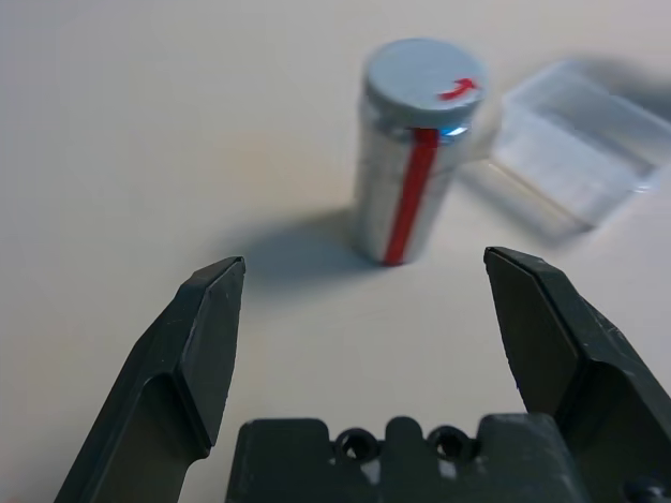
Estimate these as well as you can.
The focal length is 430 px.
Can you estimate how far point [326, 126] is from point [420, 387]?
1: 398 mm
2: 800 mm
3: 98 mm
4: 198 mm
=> 4
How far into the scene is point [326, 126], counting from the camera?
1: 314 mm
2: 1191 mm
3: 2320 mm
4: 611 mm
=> 1
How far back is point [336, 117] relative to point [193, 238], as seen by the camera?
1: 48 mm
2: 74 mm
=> 2
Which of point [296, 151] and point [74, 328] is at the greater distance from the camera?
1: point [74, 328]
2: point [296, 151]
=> 2
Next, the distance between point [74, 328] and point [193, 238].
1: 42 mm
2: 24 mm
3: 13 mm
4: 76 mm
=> 4
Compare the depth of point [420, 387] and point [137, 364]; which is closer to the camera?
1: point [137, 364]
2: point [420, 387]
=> 1
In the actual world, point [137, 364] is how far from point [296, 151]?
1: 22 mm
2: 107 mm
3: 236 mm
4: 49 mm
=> 3
